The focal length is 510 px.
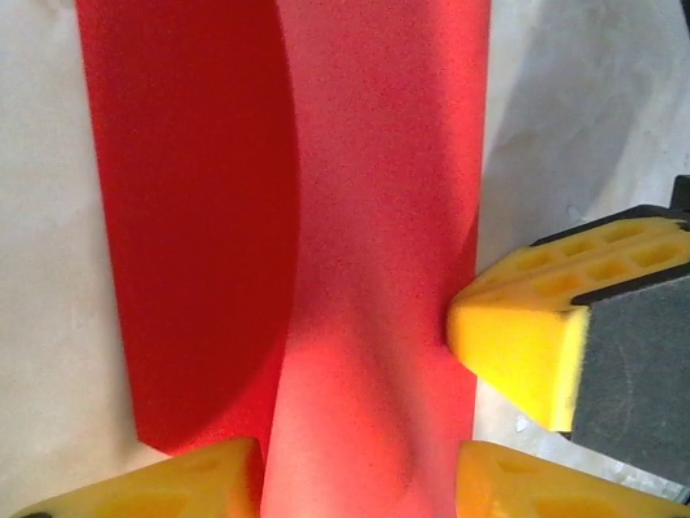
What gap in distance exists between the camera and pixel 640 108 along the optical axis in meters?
0.209

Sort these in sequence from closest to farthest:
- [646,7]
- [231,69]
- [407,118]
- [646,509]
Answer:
1. [646,509]
2. [231,69]
3. [407,118]
4. [646,7]

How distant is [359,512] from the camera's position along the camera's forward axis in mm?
129

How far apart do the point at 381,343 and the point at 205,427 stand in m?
0.047

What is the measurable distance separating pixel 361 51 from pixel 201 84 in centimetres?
3.8

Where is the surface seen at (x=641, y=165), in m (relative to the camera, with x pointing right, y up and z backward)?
(0.129, 0.041, -0.218)

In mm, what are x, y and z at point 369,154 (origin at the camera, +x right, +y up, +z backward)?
(6, 23, -115)

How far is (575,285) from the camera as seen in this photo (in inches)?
4.85

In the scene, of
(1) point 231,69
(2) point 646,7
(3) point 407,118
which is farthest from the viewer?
(2) point 646,7

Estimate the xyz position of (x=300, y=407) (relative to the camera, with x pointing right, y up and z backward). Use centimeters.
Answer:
(-1.0, -3.3, -11.2)

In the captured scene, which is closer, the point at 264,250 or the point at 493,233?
the point at 264,250

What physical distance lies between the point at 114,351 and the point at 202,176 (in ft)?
0.110

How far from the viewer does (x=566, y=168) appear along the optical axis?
0.575 feet

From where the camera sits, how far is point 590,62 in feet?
0.580

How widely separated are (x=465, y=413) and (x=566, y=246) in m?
0.058

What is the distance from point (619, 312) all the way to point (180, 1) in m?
0.104

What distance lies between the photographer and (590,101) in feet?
0.593

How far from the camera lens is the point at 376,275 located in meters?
0.121

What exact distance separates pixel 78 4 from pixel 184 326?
0.053 metres

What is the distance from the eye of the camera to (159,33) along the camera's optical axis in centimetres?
8.3

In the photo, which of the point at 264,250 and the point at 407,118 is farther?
the point at 407,118

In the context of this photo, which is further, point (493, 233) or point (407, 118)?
point (493, 233)

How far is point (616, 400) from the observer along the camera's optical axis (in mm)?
114
